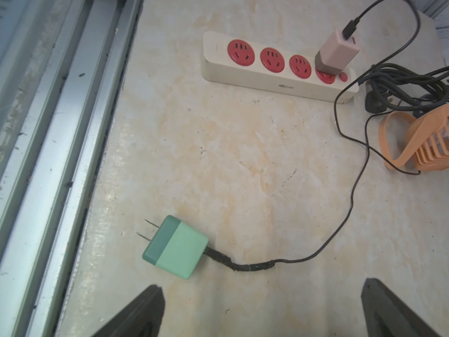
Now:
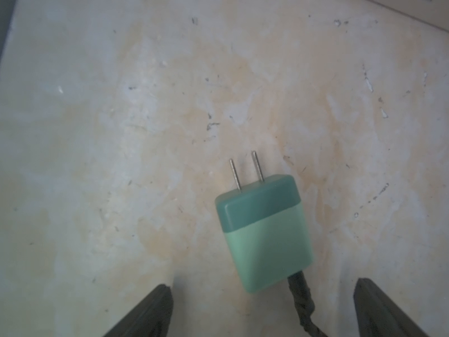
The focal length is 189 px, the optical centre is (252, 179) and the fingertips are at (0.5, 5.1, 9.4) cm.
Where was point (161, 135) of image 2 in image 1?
[179, 158]
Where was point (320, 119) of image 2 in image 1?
[254, 143]
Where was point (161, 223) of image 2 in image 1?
[183, 199]
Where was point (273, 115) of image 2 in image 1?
[231, 144]
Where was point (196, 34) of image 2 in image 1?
[191, 115]
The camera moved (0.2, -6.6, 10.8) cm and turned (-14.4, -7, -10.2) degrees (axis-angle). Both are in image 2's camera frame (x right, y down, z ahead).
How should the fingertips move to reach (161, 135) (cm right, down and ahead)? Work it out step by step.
Match in image 1: (179, 158)
Lens distortion: small
Without the rotation = (179, 158) rotated by (14.4, 7, 10.2) degrees = (210, 98)
Shift in x = 210 - 161 = 49 px
Pixels from centre = 210 - 252 = -42 px
Depth = (focal length * move right - pixels from centre * move ahead) / shift = (189 * 0.2 - (-42) * 10.8) / 49 = (37.8 - (-453.6)) / 49 = 491.4 / 49 = 10.0 cm
Right of the camera ≈ -4.9 cm
Down from the camera ≈ -2.2 cm
Offset = (right, down, depth) - fingertips = (-4.9, -2.2, 10.0) - (0.5, 5.1, 9.4) = (-5.4, -7.3, 0.6) cm
Between the fingers? no
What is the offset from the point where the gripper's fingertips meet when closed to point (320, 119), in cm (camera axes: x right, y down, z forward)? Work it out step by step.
Match in image 1: (254, 143)
Lens distortion: small
Without the rotation = (254, 143) rotated by (14.4, 7, 10.2) degrees = (290, 93)
Shift in x = 290 - 320 = -30 px
Pixels from centre = 290 - 252 = 38 px
Depth = (focal length * move right - pixels from centre * move ahead) / shift = (189 * 0.2 - 38 * 10.8) / (-30) = (37.8 - 410.4) / (-30) = -372.6 / (-30) = 12.4 cm
Right of the camera ≈ 4.4 cm
Down from the camera ≈ -3.7 cm
Offset = (right, down, depth) - fingertips = (4.4, -3.7, 12.4) - (0.5, 5.1, 9.4) = (3.9, -8.8, 3.0) cm
Between the fingers? no
